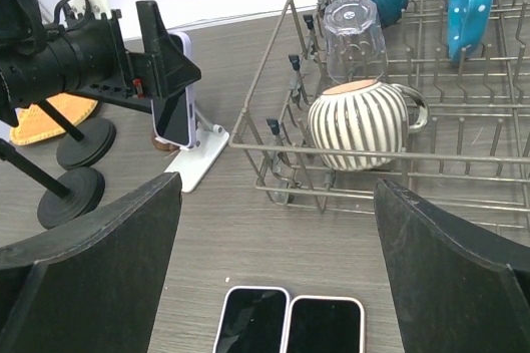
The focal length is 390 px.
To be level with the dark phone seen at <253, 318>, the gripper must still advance 35 mm.
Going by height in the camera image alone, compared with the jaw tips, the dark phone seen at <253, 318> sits lower.
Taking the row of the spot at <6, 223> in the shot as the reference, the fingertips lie above it.
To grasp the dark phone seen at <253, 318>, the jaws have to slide left.
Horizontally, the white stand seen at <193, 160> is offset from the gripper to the left.
